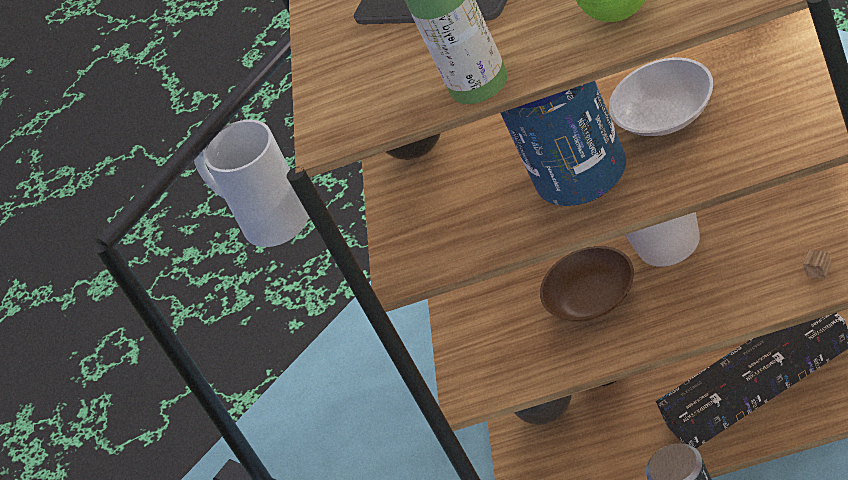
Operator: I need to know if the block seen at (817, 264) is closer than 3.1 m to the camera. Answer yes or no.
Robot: Yes
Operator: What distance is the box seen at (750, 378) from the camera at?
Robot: 2.01 m
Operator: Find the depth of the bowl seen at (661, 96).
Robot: 1.87 m
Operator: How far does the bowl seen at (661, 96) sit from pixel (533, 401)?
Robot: 0.31 m
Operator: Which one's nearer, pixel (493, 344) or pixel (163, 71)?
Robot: Pixel (493, 344)
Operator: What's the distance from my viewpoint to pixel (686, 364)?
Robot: 2.11 m
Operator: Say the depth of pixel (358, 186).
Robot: 3.58 m
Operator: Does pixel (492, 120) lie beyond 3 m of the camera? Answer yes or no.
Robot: No
